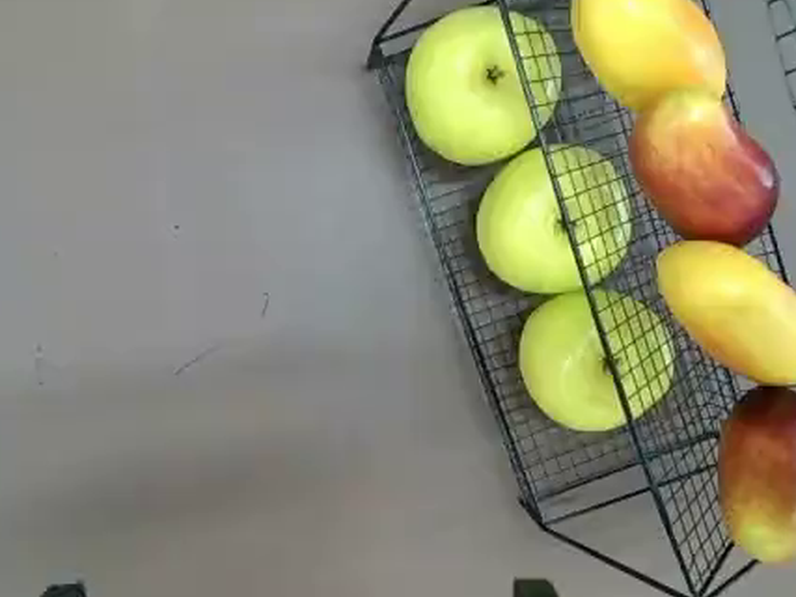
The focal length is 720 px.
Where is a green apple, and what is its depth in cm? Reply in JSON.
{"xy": [466, 105], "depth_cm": 49.6}
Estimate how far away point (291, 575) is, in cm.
62.4
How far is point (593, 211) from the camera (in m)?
0.501
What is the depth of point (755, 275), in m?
0.399
